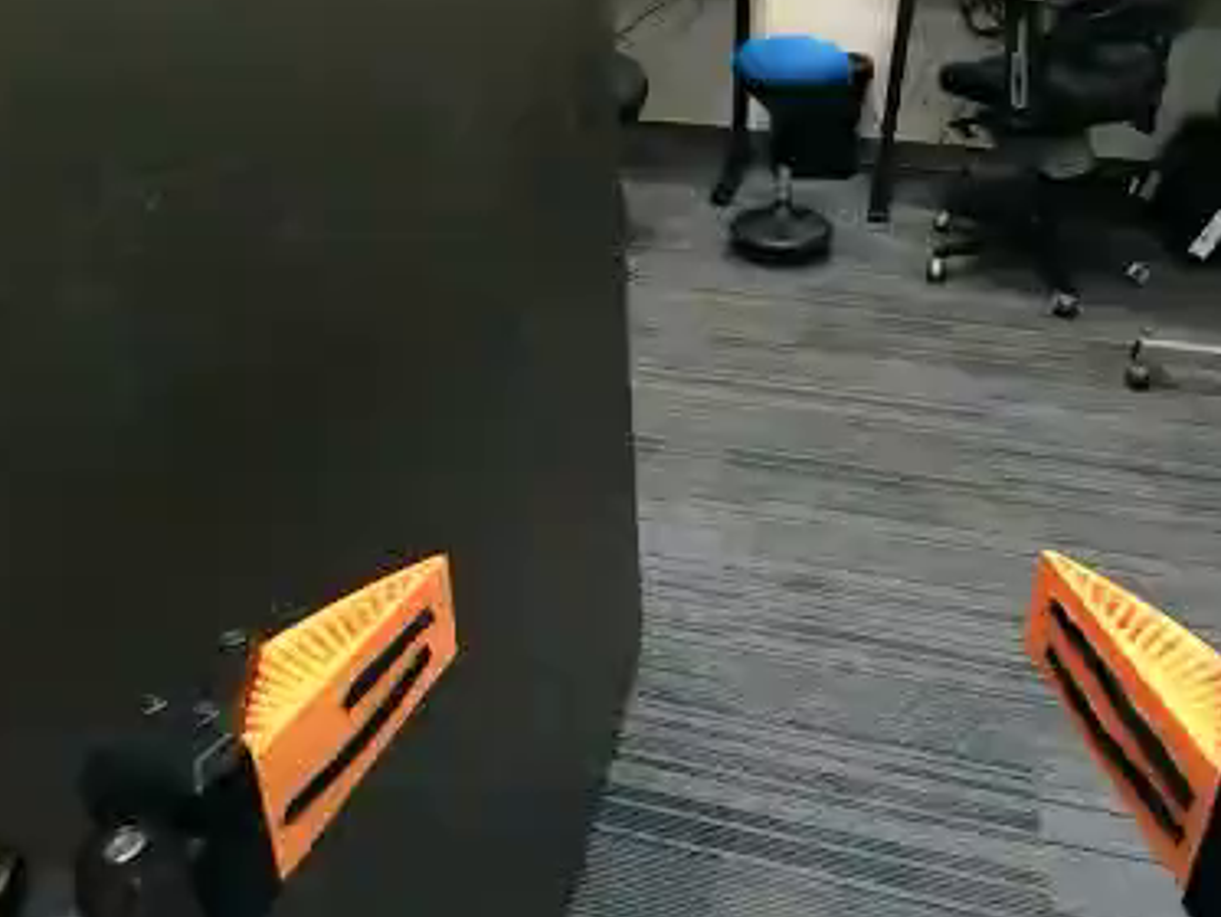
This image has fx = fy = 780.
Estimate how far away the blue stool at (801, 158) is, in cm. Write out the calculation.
Physical size ≈ 60.7 cm
Opposite edges: (799, 264), (804, 38)
Apparent size = √((804 - 799)² + (264 - 38)²) = 226 px
Depth = focal length · physical size / apparent size = 780 · 60.7 / 226 = 209.5 cm
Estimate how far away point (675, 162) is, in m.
3.09
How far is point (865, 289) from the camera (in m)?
2.23
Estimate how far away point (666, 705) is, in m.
1.15
